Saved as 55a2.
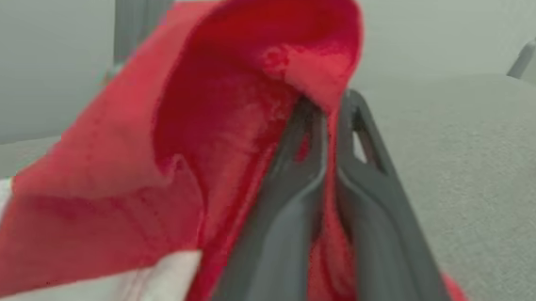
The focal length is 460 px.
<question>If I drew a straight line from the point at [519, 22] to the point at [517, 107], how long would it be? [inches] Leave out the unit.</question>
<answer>24.1</answer>
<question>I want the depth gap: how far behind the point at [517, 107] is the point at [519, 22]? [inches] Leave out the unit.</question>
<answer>18.6</answer>
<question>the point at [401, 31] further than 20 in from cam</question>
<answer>Yes.</answer>
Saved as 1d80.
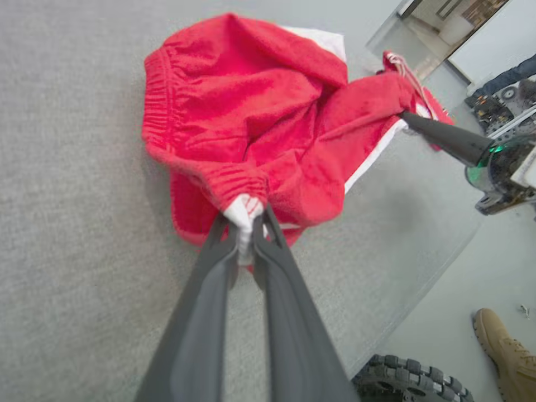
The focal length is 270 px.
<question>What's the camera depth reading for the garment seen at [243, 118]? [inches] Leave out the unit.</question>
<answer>7.5</answer>
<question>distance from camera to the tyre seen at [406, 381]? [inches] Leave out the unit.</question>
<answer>19.6</answer>
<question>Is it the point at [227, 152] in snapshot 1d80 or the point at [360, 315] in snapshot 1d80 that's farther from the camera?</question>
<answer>point at [360, 315] in snapshot 1d80</answer>
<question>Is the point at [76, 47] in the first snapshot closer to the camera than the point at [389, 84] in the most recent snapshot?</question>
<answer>No.</answer>
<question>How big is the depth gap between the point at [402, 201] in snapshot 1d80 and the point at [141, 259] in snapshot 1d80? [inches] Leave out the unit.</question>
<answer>7.7</answer>
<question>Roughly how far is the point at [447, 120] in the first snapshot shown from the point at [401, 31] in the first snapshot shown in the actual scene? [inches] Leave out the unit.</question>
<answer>17.0</answer>
